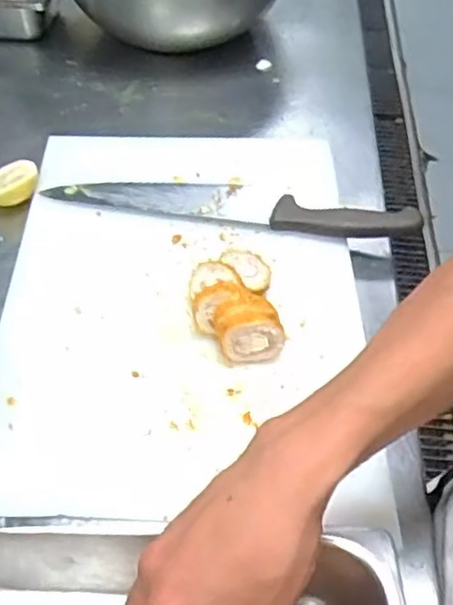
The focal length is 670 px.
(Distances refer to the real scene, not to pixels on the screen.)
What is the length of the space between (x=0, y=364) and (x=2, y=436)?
6.8cm

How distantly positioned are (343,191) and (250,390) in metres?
0.273

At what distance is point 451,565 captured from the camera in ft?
1.423

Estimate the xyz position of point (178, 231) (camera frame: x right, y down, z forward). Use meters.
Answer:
(-0.047, -0.067, 0.645)

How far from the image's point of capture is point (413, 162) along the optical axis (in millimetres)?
2297

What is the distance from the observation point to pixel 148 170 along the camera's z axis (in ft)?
2.286

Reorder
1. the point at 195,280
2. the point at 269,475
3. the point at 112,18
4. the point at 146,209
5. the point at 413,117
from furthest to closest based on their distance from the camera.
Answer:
the point at 413,117 → the point at 112,18 → the point at 146,209 → the point at 195,280 → the point at 269,475

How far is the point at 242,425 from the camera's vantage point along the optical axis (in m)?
0.501

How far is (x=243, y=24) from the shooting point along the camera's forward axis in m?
0.869

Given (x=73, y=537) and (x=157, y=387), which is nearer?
(x=73, y=537)

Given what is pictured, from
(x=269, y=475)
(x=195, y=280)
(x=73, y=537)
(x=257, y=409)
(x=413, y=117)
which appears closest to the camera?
(x=269, y=475)

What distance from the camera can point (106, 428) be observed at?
50.8 centimetres

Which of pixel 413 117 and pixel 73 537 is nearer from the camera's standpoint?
pixel 73 537

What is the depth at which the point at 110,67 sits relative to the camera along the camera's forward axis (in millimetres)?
901

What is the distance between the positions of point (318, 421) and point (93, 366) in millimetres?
265

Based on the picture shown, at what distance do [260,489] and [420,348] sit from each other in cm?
10.4

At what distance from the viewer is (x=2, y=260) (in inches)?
25.41

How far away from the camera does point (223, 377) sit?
1.757 ft

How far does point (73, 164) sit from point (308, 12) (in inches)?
20.18

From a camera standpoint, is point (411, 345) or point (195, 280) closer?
point (411, 345)

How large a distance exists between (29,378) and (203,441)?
0.155 metres

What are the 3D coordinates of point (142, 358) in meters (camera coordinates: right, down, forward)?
(-0.069, 0.046, 0.549)

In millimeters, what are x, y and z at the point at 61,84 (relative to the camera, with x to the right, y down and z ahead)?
(-212, -279, 862)
